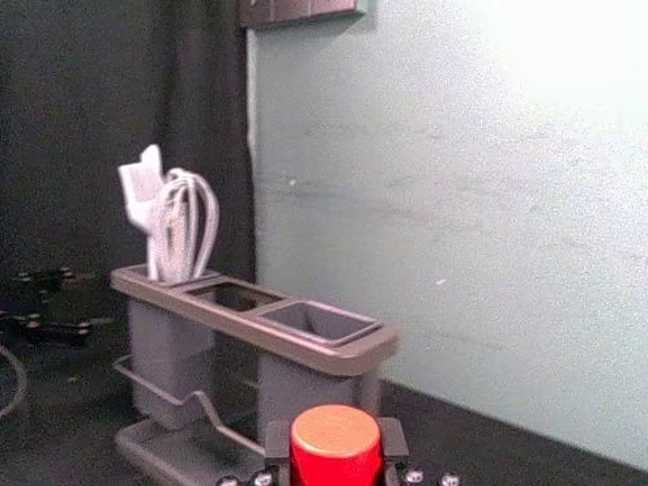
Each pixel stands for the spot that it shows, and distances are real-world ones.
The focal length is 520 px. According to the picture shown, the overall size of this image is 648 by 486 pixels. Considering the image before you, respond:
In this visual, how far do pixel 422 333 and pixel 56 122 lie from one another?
725mm

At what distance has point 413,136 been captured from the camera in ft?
2.81

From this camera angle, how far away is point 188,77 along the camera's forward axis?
37.94 inches

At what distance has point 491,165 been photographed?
2.580ft

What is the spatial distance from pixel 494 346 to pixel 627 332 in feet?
0.62

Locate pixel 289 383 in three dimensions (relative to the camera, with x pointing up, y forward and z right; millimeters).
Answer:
(-84, 307, -21)

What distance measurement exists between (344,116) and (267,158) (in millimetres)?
209

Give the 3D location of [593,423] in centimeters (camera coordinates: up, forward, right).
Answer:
(-26.3, 75.8, 39.1)

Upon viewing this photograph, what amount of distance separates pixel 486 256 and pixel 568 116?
0.759ft

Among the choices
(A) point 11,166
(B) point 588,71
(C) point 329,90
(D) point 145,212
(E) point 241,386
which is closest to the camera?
(D) point 145,212

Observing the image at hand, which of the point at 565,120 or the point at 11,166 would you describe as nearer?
the point at 565,120

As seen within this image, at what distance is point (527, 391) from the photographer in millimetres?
810

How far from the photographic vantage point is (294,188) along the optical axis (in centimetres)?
103.0

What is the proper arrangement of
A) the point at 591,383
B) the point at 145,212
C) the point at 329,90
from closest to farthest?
the point at 145,212 → the point at 591,383 → the point at 329,90

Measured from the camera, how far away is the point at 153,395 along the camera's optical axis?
40.4cm

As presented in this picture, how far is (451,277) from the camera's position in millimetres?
855

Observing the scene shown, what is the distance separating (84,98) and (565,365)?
885mm

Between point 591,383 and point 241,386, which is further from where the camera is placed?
point 591,383

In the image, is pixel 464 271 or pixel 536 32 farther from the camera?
pixel 464 271

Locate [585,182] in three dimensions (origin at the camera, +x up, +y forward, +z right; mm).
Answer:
(82, 715, 355)

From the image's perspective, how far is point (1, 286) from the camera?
1.532 ft

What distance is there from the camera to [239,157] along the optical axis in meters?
1.04

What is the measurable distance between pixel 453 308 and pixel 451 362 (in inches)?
3.74
